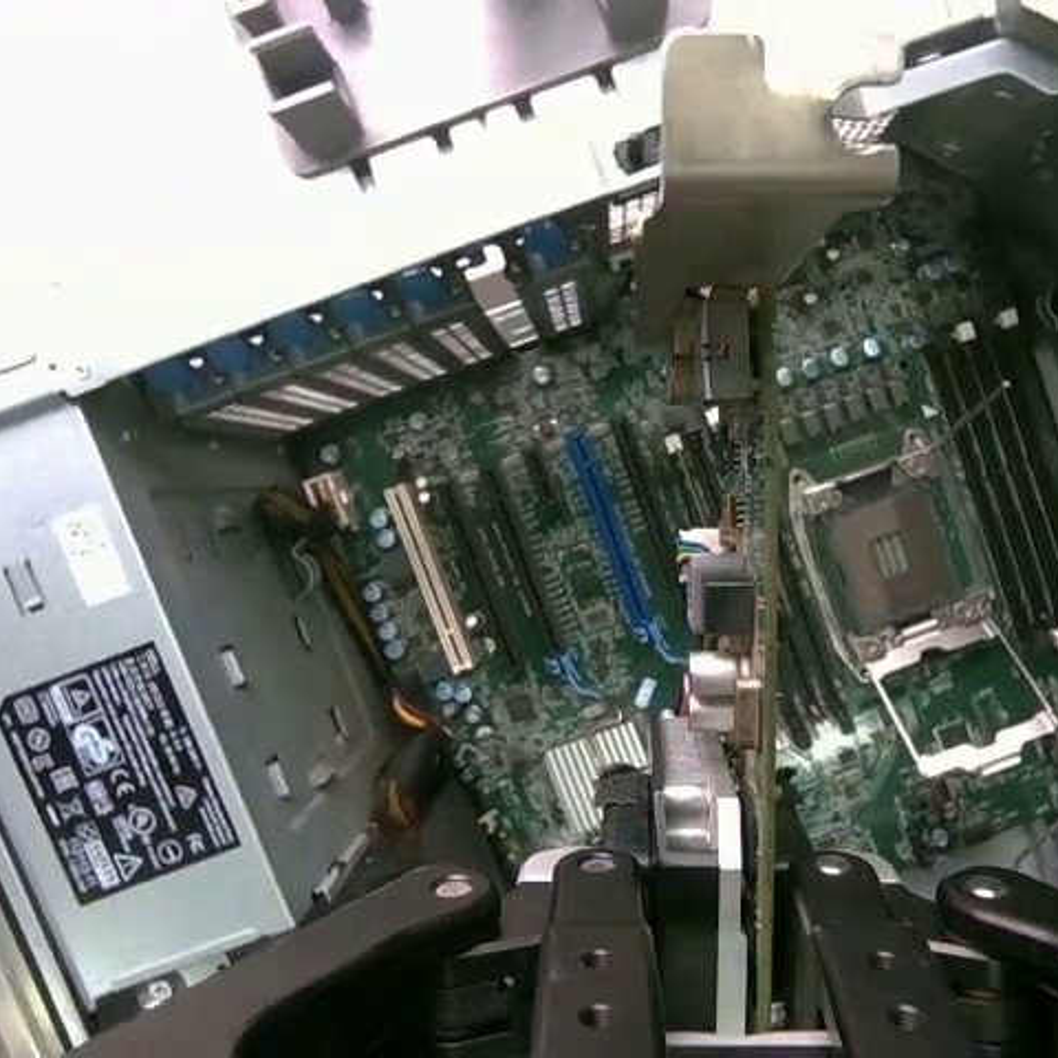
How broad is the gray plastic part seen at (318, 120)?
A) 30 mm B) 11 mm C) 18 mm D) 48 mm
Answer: A
